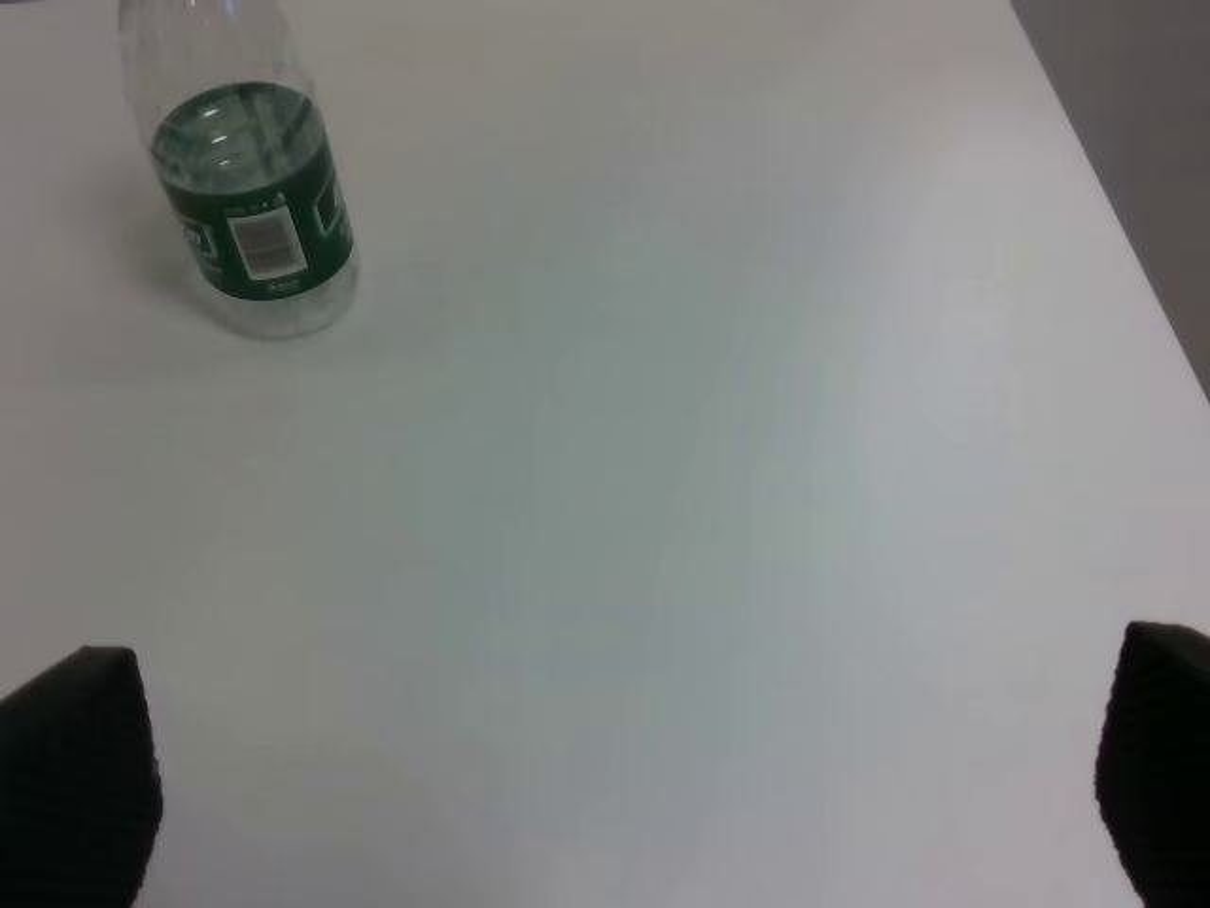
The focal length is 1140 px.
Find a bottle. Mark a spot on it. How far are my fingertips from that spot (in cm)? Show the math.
Where the fingertips would meet: at (645, 753), depth ≈ 12.0 cm
Bottle: at (220, 95), depth ≈ 37.4 cm
Forward = object depth - fingertip depth = 37.4 - 12.0 = 25.4 cm
Right of the fingertips ≈ -12.8 cm
Down from the fingertips ≈ -15.0 cm
Straight-line distance = sqrt(forward^2 + right^2 + down^2) = sqrt(25.4^2 + (-12.8)^2 + (-15.0)^2) = 32.2 cm
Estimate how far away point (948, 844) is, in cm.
32.4
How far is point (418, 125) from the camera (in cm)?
52.0
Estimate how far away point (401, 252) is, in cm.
47.0
